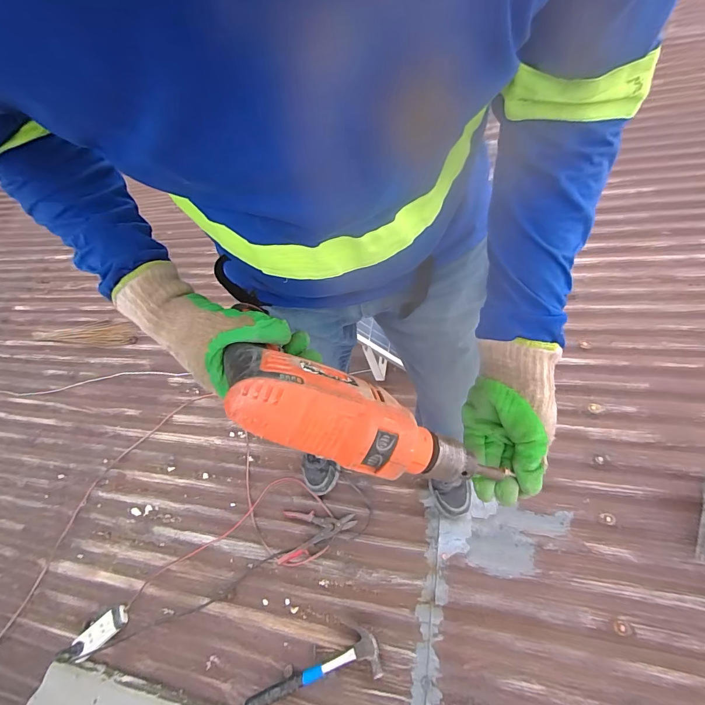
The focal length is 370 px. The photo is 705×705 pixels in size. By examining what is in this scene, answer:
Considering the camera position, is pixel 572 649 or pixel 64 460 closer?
pixel 572 649

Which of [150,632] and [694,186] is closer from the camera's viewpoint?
[150,632]

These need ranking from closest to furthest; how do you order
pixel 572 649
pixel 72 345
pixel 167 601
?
pixel 572 649
pixel 167 601
pixel 72 345

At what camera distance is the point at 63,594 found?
1169mm

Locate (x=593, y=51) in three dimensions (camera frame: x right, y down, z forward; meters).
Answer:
(0.152, -0.190, 0.235)

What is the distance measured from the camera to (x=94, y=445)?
1.50 m

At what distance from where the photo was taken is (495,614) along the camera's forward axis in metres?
0.92

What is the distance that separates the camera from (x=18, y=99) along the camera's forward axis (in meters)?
0.19

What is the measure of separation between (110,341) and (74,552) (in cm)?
91.5

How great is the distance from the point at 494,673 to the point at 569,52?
1.13 meters

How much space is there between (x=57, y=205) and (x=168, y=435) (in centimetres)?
125.6

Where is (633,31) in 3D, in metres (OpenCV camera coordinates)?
(0.167, -0.191, 0.222)

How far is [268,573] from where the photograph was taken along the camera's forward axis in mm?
1067

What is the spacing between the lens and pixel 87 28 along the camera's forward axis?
15.2 cm

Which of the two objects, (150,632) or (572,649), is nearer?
(572,649)

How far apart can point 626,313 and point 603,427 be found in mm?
425

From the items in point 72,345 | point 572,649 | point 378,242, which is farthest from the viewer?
point 72,345

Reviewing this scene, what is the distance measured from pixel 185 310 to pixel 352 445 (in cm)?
19.2

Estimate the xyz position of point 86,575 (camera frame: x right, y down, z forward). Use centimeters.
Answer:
(-85.2, 71.4, 119.5)

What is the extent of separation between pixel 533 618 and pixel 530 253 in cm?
96.2

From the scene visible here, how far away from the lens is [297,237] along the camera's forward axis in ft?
0.96

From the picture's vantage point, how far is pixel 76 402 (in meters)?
1.62

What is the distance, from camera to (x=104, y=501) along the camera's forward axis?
132.0 cm
